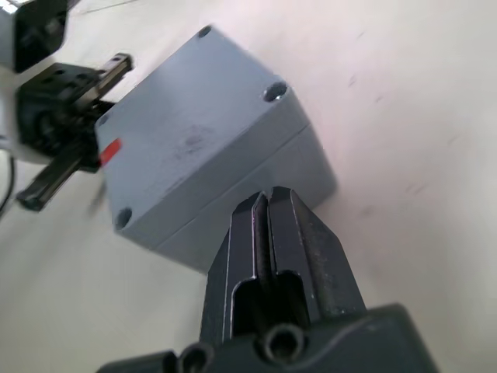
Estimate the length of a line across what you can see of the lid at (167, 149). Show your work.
True size ≈ 6.6 cm
Endpoints: (110, 199), (264, 68)
Apparent size = √((264 - 110)² + (199 - 68)²) = 202 px
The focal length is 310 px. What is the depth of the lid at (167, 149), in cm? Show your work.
Distance from the camera = focal length × true size / apparent size = 310 × 6.6 / 202 = 10.1 cm
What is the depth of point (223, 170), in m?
0.090
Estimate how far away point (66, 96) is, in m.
0.165
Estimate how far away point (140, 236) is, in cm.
9.2
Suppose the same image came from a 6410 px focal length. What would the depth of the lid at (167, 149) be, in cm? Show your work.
Distance from the camera = focal length × true size / apparent size = 6410 × 6.6 / 202 = 209.4 cm
